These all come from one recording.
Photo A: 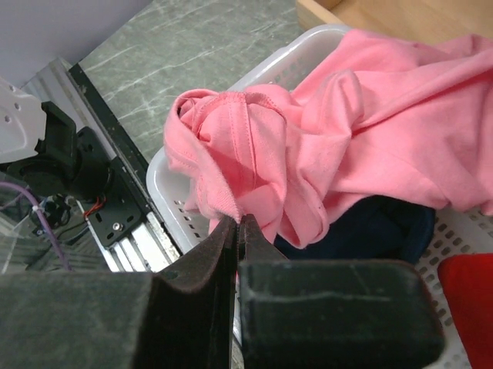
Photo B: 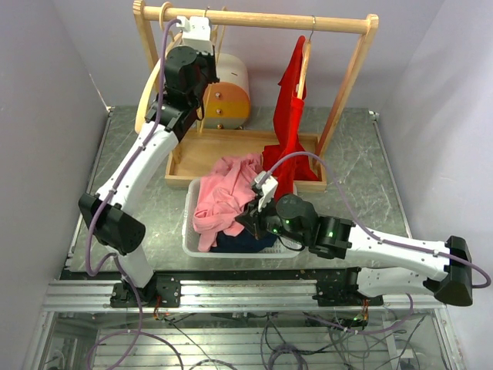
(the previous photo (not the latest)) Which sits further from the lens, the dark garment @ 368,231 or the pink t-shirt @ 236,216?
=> the dark garment
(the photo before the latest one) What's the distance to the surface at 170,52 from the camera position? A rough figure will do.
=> roughly 50cm
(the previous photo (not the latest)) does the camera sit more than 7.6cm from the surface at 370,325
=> nope
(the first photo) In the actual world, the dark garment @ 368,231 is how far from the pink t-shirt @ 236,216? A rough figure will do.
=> roughly 16cm
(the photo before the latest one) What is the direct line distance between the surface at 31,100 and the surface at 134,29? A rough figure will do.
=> roughly 31cm
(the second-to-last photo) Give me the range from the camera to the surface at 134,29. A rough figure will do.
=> roughly 54cm
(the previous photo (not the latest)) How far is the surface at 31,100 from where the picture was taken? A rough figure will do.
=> roughly 30cm
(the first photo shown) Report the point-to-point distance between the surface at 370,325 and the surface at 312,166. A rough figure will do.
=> roughly 17cm
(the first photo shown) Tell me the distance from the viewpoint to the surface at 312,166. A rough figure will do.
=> roughly 20cm
